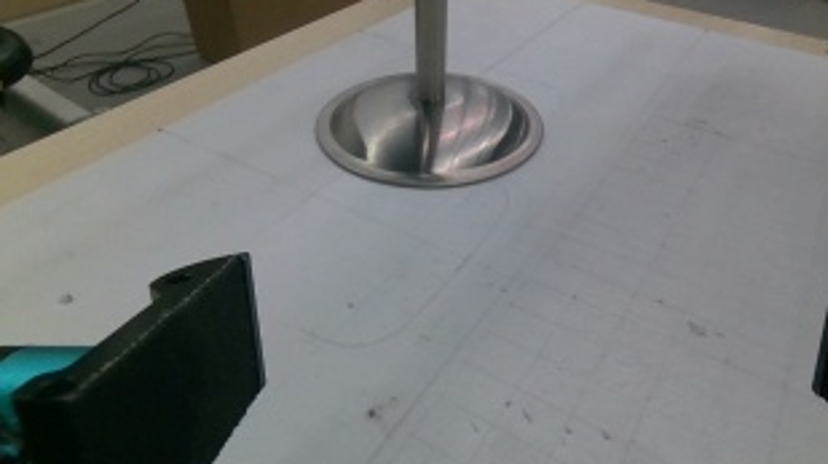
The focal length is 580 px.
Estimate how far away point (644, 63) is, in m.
0.488
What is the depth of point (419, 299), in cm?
26.9
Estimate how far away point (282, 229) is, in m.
0.302
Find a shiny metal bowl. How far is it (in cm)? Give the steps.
Position in the image: (379, 127)
Opposite edges: (317, 131), (539, 131)
Span in the image = 539 - 317 = 222 px
Real span ≈ 14.3 cm
Distance = focal length · real span / span in the image = 580 · 14.3 / 222 = 37.4 cm
